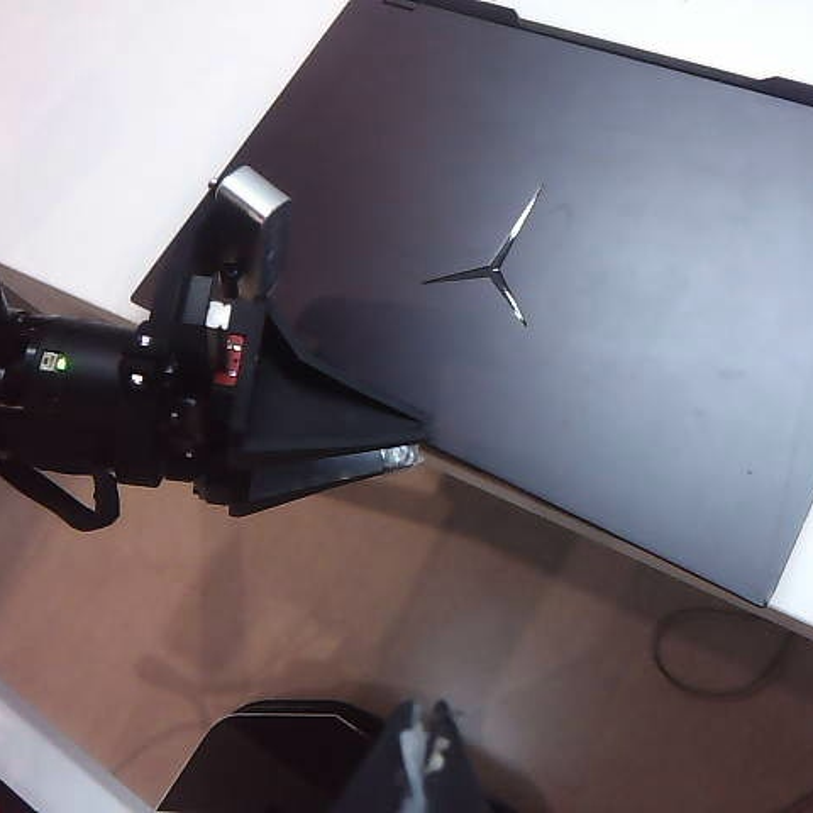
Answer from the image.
How far is the silver Y-shaped emblem at (497, 270) from my fingertips? [centimeters] Don't use digits.
thirty-two centimetres

How far is the lid at (651, 324) from my fingertips? [centimeters] Don't use digits.
thirty centimetres

